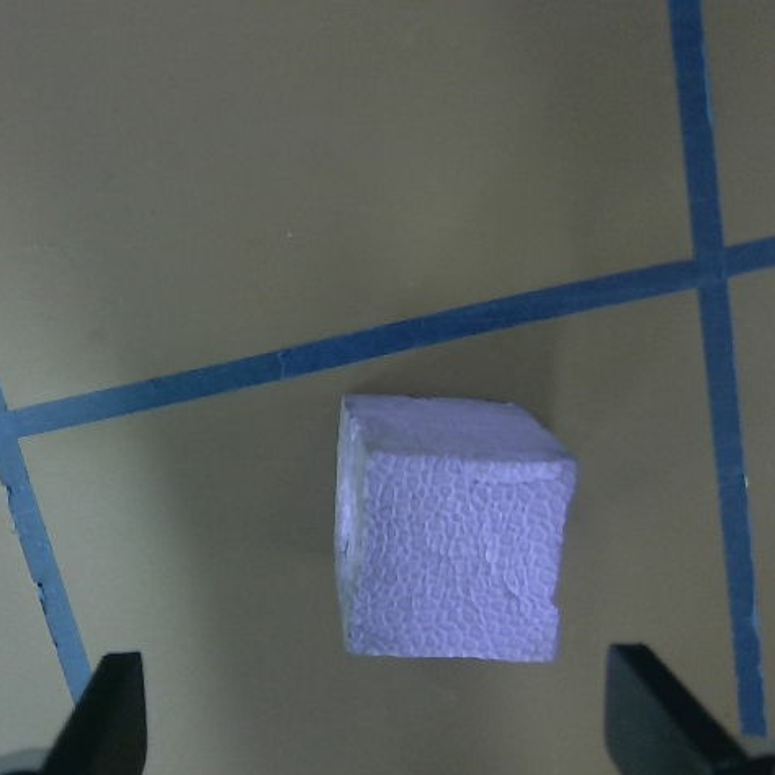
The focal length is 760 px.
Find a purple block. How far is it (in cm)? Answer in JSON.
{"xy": [456, 489], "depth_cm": 19.4}
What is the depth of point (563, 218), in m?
0.242
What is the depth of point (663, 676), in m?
0.129
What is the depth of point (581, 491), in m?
0.263
